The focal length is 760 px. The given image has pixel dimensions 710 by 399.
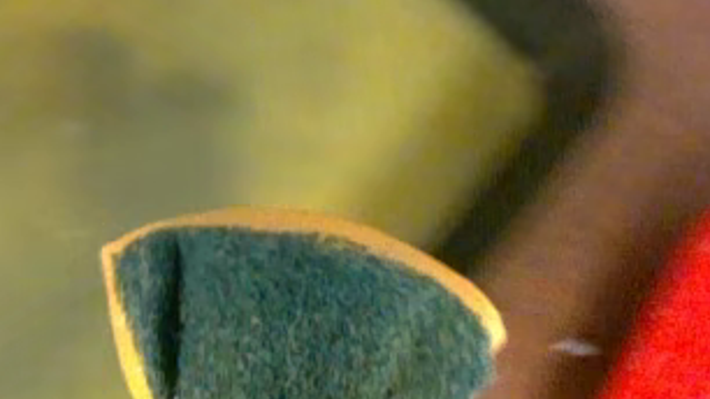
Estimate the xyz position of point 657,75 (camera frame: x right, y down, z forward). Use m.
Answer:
(0.108, -0.044, 0.293)

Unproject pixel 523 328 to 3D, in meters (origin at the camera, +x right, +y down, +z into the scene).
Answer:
(0.056, 0.045, 0.266)

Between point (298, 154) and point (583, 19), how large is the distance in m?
0.10

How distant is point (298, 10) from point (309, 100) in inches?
1.22

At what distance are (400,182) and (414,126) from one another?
0.02m

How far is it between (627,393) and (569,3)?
133 mm

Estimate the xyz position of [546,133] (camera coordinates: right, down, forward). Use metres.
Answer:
(0.065, -0.022, 0.274)

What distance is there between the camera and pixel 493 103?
271 millimetres

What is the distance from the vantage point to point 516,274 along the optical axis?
0.881 feet

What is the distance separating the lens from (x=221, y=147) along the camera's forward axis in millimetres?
244

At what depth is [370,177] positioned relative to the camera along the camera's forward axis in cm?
25.6

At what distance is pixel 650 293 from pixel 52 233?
0.679 ft

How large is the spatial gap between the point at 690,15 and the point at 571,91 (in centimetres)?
6.9

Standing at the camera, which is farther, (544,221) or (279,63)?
(544,221)

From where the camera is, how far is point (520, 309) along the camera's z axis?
267mm

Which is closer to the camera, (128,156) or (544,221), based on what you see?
(128,156)

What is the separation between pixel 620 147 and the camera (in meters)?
0.28

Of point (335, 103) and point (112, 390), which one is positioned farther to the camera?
point (335, 103)

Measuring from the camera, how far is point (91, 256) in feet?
0.75

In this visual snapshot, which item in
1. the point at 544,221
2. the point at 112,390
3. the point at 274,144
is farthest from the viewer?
the point at 544,221

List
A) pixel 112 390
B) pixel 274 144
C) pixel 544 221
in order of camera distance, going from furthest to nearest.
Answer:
pixel 544 221 → pixel 274 144 → pixel 112 390

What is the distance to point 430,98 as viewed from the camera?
0.27 metres

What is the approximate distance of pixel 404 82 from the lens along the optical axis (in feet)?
0.86
